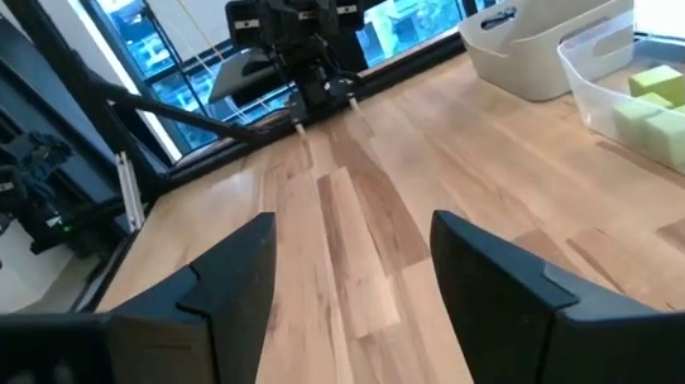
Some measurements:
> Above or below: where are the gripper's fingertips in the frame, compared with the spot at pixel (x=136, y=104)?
below
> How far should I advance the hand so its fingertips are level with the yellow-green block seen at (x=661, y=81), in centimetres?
25.7 centimetres
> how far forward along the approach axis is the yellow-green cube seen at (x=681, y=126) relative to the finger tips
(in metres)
0.178 metres
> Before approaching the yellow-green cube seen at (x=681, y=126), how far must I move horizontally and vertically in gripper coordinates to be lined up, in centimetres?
right 24.2 centimetres and down 2.5 centimetres
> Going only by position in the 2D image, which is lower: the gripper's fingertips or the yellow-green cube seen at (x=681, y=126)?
the gripper's fingertips
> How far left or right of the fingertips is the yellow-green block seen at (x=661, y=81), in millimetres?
right 284 millimetres
